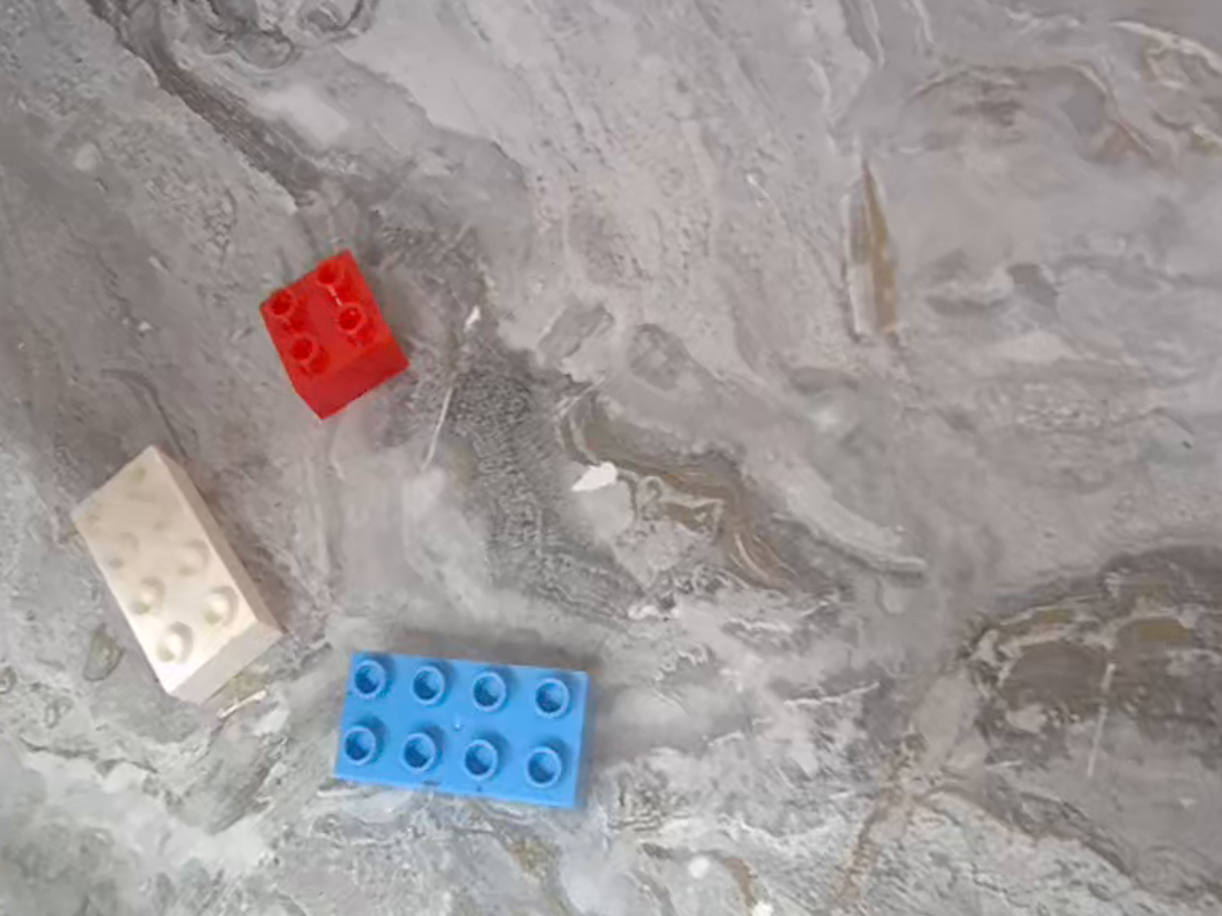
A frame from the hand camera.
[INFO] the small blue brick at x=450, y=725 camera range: 10.9 inches.
